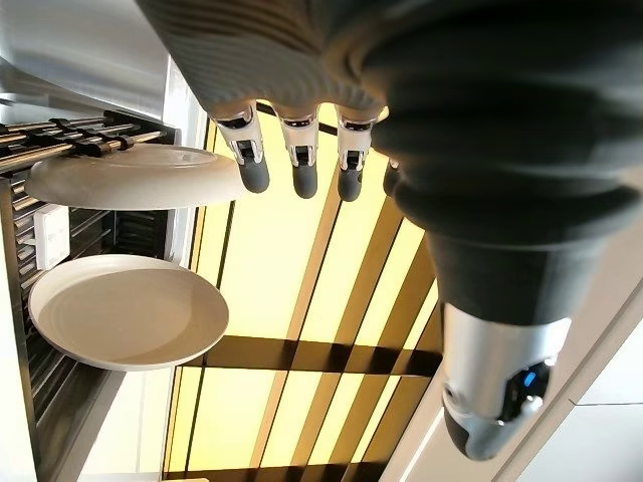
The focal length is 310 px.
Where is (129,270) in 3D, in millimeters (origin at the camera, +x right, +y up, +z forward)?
(-252, -13, 404)

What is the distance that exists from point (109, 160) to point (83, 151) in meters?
0.03

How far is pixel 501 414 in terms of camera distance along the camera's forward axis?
0.246 feet

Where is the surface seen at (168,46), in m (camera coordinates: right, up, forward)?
(-0.038, 0.051, 0.075)

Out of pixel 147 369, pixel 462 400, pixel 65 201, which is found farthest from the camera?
pixel 147 369

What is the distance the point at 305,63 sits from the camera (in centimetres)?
7.0

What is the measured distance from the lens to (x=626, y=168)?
50mm

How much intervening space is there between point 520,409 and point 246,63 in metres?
0.10

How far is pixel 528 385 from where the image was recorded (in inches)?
2.76

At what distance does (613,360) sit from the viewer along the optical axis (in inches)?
23.04

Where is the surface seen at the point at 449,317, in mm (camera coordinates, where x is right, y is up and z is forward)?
(29, -13, 73)

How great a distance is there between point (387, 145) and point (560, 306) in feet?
0.15

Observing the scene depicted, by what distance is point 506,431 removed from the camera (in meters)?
0.08

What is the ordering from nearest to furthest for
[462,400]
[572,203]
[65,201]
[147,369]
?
1. [572,203]
2. [462,400]
3. [65,201]
4. [147,369]

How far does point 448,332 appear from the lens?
7.5cm

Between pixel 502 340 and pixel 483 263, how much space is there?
0.02m

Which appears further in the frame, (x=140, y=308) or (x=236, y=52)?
(x=140, y=308)

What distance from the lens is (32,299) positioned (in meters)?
0.29

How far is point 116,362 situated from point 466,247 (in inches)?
13.66

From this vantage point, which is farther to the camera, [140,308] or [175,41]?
[140,308]

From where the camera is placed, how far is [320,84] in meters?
0.08

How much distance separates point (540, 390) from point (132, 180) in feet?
0.88

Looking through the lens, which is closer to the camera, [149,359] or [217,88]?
[217,88]
